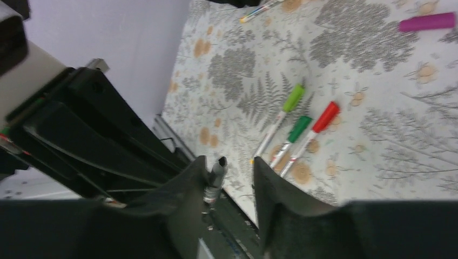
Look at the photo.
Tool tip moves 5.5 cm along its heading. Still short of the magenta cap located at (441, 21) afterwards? Yes
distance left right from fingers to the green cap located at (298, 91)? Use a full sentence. The side-to-side move that centers the gripper on the green cap located at (298, 91) is 9.1 cm to the right.
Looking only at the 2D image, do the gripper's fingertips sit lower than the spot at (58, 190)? No.
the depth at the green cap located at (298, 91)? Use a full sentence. The range from the camera to the green cap located at (298, 91) is 31.5 cm.
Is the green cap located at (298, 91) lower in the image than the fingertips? No.
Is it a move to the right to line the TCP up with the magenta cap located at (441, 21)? Yes
